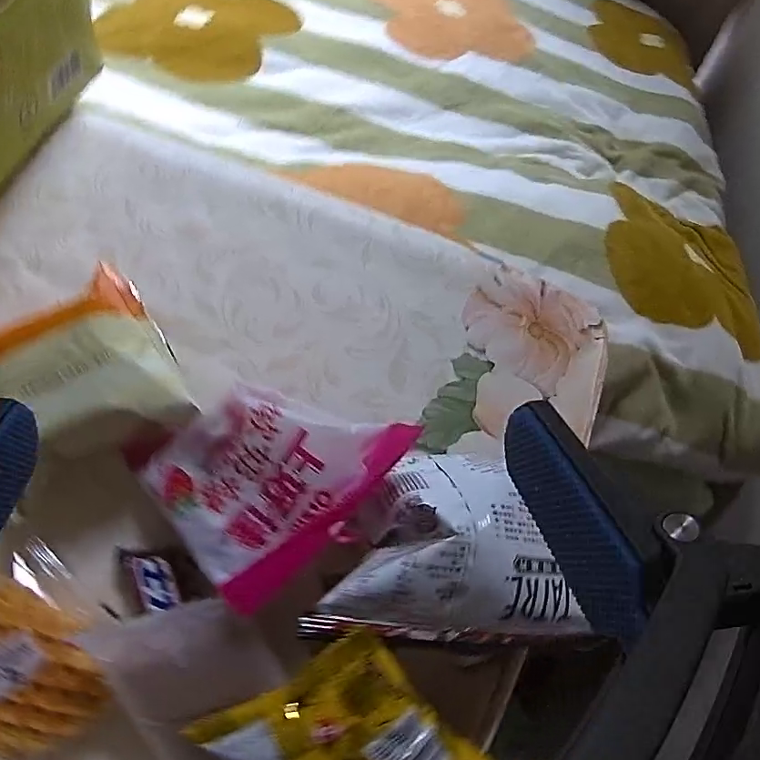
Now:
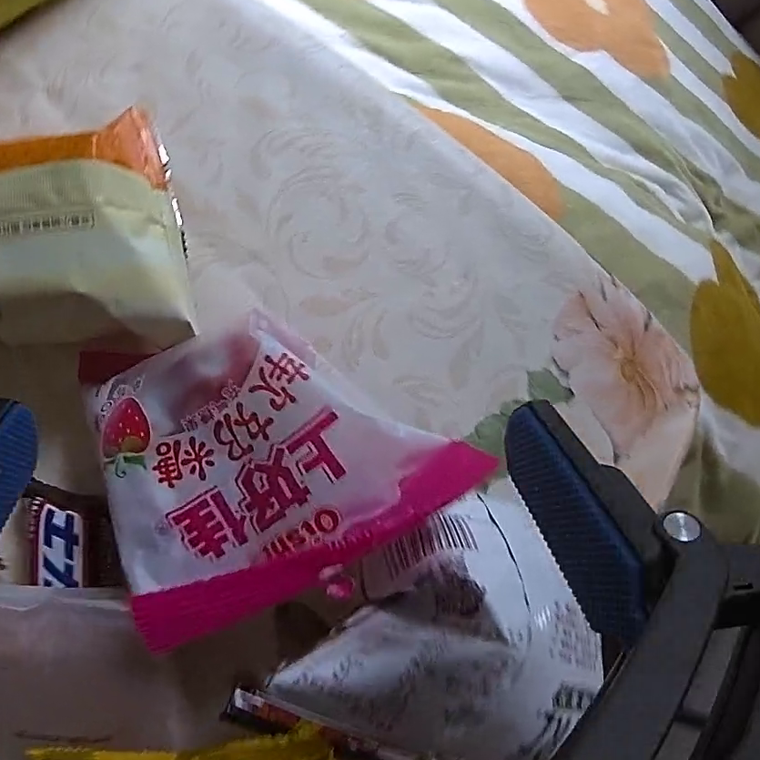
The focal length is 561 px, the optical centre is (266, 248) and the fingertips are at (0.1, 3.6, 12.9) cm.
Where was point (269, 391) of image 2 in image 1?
[260, 430]
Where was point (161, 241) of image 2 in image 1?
[157, 356]
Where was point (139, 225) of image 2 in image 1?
[139, 349]
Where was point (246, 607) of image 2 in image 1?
[292, 567]
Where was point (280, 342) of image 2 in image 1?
[257, 397]
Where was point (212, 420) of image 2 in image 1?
[231, 461]
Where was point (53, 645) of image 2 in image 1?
[179, 645]
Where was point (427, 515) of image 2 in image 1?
[385, 474]
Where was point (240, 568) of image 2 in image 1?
[279, 544]
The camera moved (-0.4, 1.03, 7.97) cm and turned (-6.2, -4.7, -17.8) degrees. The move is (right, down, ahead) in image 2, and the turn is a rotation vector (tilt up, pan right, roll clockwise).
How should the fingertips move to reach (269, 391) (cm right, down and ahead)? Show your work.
Same point in image 1: (260, 430)
Lens distortion: too large to triangulate
Depth ≈ 14.8 cm
Right of the camera = (x - centre x) · depth / focal length = (269 - 266) · 14.8 / 561 = 0.1 cm
Down from the camera = (y - centre y) · depth / focal length = (391 - 248) · 14.8 / 561 = 3.8 cm
From the fingertips = (right, down, depth) - fingertips = (0.1, 3.8, 14.8) - (0.1, 3.6, 12.9) = (0.0, 0.2, 1.9) cm
Between the fingers? no
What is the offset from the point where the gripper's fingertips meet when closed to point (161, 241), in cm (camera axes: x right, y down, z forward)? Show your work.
Same point in image 1: (157, 356)
Lens distortion: too large to triangulate
Depth ≈ 17.6 cm
Right of the camera = (x - centre x) · depth / focal length = (161 - 266) · 17.6 / 561 = -3.3 cm
Down from the camera = (y - centre y) · depth / focal length = (241 - 248) · 17.6 / 561 = -0.2 cm
From the fingertips = (right, down, depth) - fingertips = (-3.3, -0.2, 17.6) - (0.1, 3.6, 12.9) = (-3.4, -3.8, 4.7) cm
Between the fingers? no
